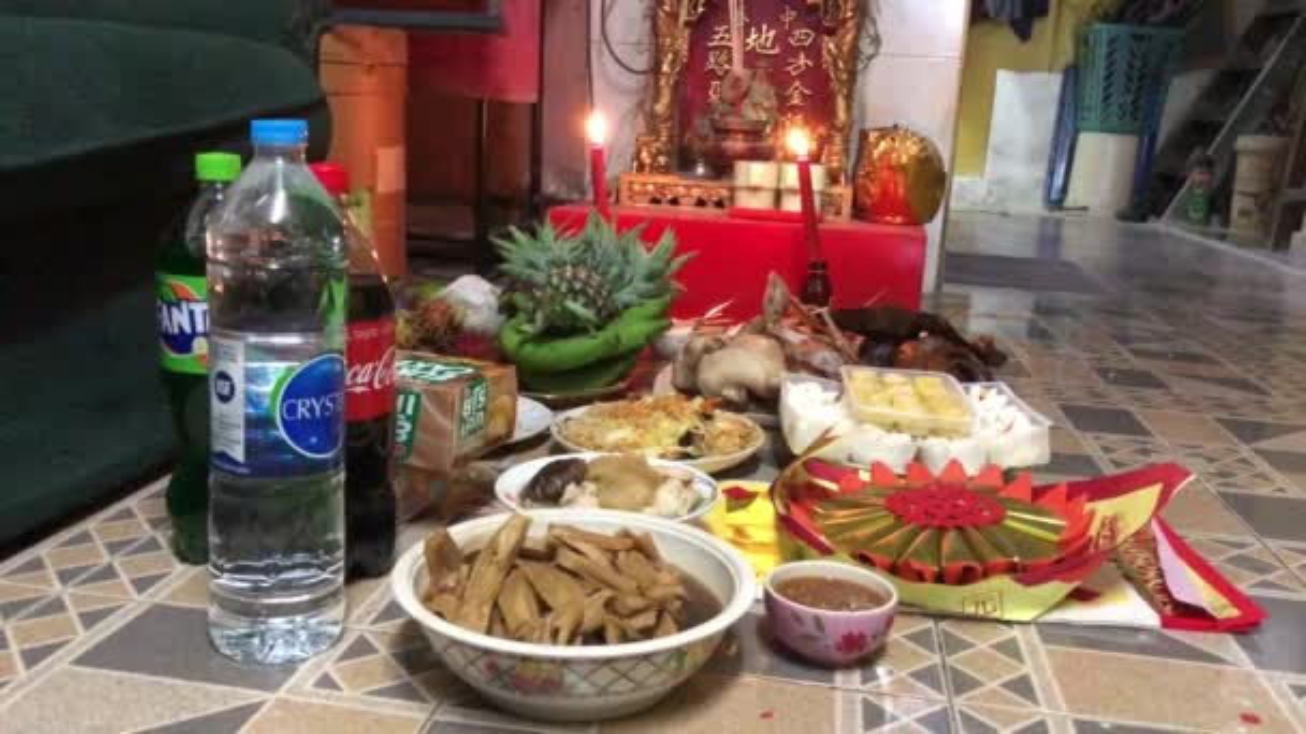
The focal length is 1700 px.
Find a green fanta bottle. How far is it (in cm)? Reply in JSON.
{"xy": [190, 355], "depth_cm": 113.3}
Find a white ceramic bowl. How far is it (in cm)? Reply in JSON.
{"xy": [585, 664], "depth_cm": 93.9}
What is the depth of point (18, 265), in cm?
119.1
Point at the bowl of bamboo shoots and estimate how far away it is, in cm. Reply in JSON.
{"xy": [572, 608], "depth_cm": 98.4}
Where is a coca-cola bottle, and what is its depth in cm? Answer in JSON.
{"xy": [368, 395], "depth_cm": 111.0}
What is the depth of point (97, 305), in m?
1.29
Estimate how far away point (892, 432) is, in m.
1.38
